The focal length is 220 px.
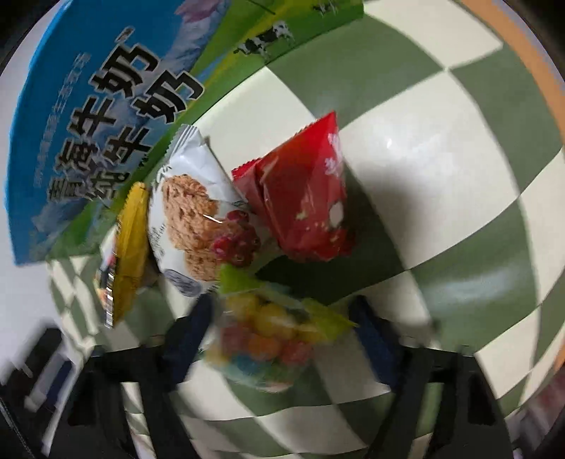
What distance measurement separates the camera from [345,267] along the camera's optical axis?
0.10m

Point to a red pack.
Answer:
(306, 197)

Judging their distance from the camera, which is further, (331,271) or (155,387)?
(331,271)

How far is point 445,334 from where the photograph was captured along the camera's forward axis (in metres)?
0.08

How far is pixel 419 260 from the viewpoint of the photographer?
86 mm

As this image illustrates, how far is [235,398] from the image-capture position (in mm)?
133

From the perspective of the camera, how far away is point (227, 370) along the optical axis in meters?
0.09

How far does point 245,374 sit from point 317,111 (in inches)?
5.12

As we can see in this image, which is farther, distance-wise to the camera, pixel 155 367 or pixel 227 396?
pixel 227 396

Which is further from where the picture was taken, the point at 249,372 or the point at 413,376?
the point at 249,372

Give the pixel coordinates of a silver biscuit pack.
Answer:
(198, 219)

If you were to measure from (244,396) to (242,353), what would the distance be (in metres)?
0.08

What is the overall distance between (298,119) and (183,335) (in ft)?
0.36

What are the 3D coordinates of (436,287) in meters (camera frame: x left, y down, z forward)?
(-0.071, 0.023, 0.085)

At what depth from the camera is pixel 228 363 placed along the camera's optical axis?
0.279ft

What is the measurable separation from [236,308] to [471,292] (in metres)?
0.11

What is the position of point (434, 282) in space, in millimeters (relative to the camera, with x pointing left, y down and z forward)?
(-70, 21, 86)

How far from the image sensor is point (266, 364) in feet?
0.28

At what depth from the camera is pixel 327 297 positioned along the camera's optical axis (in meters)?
0.11
